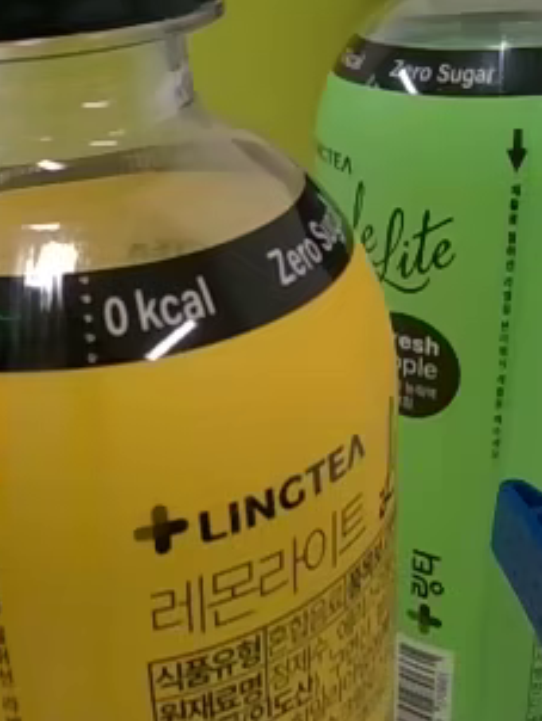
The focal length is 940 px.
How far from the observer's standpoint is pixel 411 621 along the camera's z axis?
191 millimetres

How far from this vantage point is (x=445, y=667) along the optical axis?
19.3 cm

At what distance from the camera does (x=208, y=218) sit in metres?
0.077

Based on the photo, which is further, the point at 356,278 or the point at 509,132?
the point at 509,132

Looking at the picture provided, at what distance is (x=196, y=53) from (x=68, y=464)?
0.238 metres

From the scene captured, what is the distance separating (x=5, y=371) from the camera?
0.232 ft

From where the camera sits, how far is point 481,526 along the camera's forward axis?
0.175m

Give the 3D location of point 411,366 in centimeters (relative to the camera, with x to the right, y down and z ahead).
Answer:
(2.3, 0.1, 16.4)

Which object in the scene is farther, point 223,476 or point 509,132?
point 509,132

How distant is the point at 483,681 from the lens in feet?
0.631

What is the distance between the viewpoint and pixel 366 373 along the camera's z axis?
8.5cm

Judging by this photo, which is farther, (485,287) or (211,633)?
(485,287)

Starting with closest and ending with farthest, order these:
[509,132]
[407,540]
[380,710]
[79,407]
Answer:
[79,407] < [380,710] < [509,132] < [407,540]

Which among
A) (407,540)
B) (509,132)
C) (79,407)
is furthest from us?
(407,540)

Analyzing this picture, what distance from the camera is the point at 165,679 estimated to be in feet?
0.265

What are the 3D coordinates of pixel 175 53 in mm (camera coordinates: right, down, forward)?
(-8, -27, 80)

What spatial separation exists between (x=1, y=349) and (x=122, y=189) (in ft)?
0.055

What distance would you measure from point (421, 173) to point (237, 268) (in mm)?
80

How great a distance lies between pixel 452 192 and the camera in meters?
0.147

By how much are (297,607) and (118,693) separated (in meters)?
0.017

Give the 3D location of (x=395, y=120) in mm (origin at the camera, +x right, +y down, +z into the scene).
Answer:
(20, -38, 149)

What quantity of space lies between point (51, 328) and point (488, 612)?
0.443 ft
